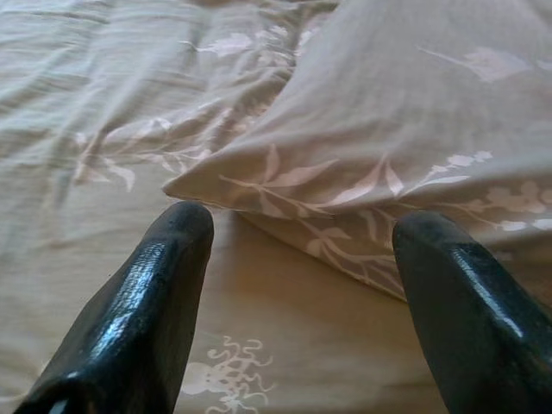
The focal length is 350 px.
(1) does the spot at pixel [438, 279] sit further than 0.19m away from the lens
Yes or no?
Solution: no
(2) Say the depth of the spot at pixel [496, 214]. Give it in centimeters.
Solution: 23.0cm
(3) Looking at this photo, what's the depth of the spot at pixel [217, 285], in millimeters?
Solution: 293mm
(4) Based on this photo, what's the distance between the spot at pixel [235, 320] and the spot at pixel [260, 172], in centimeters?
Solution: 12.2cm
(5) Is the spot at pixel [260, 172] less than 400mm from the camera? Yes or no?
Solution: yes
